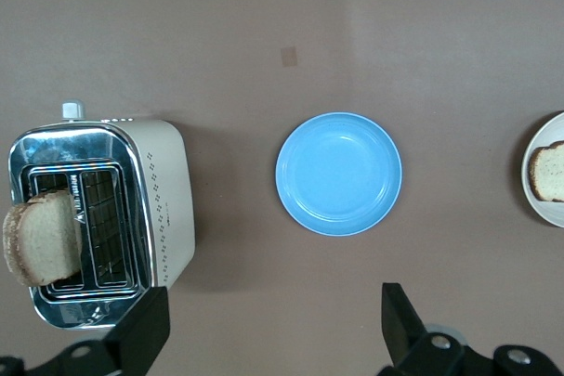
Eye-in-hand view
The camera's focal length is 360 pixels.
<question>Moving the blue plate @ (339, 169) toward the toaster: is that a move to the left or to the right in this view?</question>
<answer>left</answer>
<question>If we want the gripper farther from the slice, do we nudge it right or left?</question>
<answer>right</answer>
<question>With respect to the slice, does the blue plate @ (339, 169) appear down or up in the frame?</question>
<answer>up</answer>
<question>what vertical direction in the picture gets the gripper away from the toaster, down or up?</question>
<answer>down</answer>
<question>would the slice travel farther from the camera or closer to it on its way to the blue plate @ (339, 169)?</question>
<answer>farther</answer>
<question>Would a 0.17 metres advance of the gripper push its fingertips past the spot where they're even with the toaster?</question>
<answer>no</answer>
